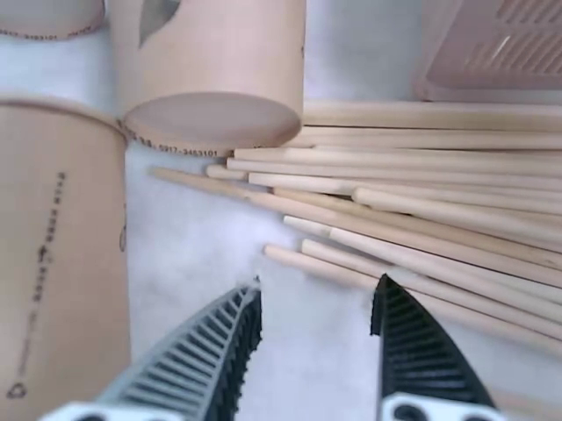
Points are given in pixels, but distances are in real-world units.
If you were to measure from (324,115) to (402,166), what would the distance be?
1.42 inches

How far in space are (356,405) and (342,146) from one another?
10.0cm

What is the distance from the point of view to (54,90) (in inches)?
6.73

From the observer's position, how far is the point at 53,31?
15.7 centimetres

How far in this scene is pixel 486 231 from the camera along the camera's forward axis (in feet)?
0.482

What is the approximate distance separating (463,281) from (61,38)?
0.184 meters

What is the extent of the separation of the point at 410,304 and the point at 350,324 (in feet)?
0.170

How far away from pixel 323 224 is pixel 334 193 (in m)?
0.013

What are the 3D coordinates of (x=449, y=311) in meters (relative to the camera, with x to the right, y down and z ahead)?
(0.066, 0.039, 0.151)

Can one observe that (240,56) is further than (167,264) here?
No

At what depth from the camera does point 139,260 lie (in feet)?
0.534

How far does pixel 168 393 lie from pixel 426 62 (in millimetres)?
144

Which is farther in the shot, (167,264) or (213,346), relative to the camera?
(167,264)

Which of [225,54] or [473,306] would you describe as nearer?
[225,54]

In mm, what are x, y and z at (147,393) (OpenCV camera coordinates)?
(-25, 37, 80)

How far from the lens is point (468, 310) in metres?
0.151

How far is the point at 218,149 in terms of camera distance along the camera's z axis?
157 millimetres

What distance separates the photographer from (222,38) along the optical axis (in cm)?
10.4

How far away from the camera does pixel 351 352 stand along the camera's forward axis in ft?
0.507

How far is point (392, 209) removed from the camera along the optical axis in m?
0.151

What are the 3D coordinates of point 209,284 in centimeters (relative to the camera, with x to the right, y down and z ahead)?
(-2.5, 3.1, 15.8)
